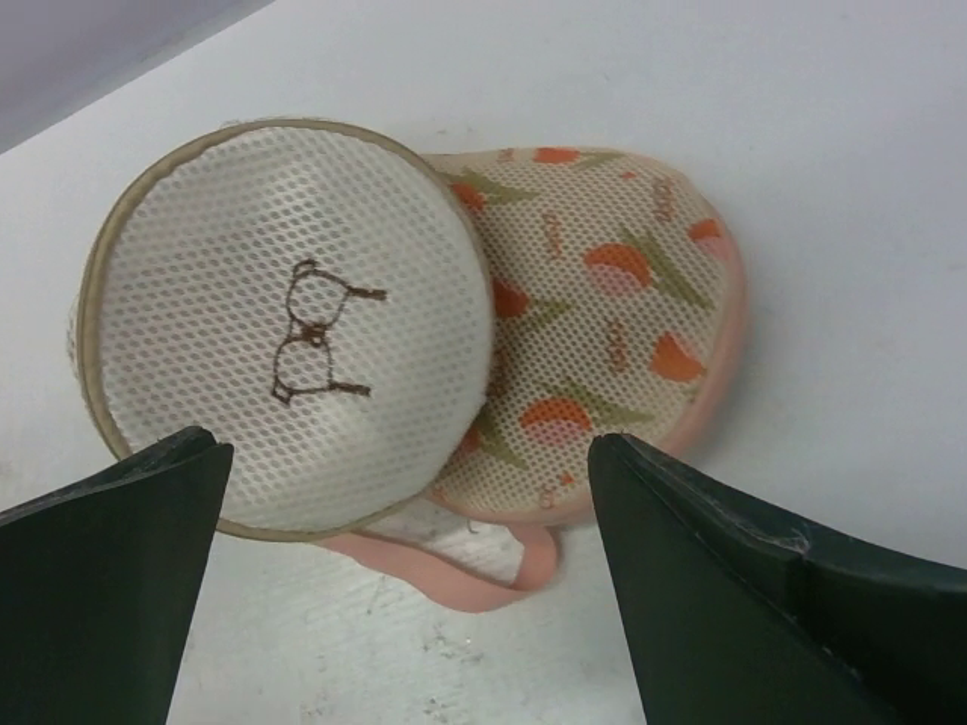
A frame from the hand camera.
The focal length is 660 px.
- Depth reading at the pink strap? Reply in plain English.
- The pink strap sits about 30.2cm away.
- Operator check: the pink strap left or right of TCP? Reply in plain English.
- Should be right.
